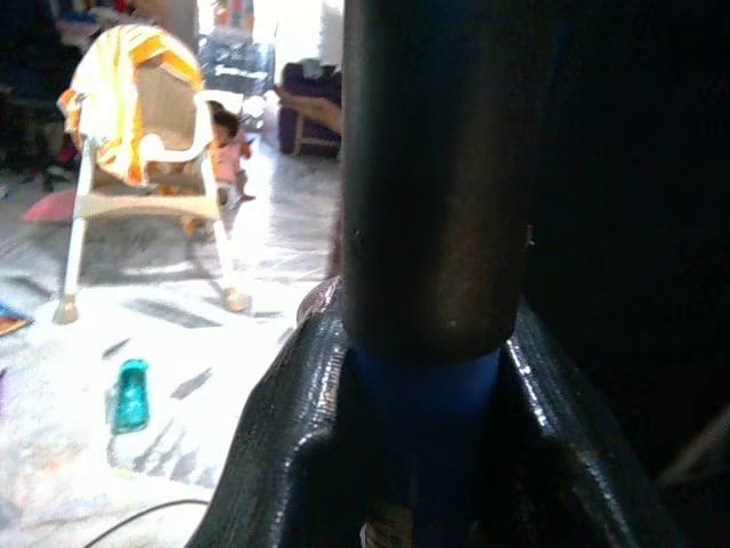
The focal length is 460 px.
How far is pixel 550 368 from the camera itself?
62 mm

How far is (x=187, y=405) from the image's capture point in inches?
46.36

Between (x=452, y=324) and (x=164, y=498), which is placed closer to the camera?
(x=452, y=324)

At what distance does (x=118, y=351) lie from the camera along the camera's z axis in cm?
132.3

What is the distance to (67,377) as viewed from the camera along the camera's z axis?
1202mm

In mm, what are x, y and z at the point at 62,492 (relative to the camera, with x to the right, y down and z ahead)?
(-604, 446, 928)

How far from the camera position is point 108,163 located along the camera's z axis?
1.42 meters

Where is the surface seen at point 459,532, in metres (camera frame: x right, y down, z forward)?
(0.014, 0.040, 0.071)

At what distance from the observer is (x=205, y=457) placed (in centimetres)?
104.9

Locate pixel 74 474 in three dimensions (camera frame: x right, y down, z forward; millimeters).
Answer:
(-602, 426, 963)

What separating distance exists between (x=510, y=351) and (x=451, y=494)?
0.075 feet

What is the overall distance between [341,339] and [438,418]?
0.02 metres

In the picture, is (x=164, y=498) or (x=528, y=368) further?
(x=164, y=498)

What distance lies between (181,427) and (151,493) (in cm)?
18.2

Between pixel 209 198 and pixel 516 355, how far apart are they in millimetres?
1634

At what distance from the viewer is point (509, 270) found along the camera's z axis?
0.06m

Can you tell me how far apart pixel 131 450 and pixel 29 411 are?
27.8cm

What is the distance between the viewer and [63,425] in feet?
3.50

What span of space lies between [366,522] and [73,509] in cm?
109.4

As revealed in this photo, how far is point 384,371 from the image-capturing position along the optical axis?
6.1 cm
